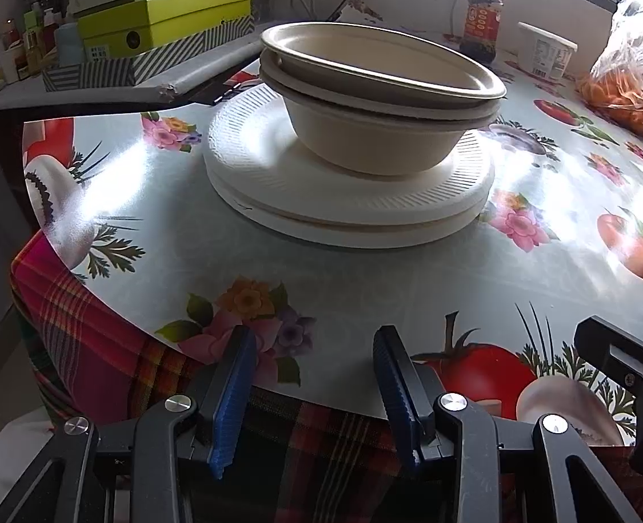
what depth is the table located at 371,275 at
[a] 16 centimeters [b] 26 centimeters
[a]
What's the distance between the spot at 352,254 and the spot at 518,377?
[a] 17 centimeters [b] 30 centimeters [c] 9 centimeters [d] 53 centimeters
[c]
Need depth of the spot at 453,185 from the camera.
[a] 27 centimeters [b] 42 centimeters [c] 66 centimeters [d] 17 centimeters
[d]
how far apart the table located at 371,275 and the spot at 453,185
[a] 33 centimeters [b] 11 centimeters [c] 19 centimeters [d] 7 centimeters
[d]
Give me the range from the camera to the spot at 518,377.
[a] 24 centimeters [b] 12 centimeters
[b]
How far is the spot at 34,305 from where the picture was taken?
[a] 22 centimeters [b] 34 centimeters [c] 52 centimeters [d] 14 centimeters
[d]
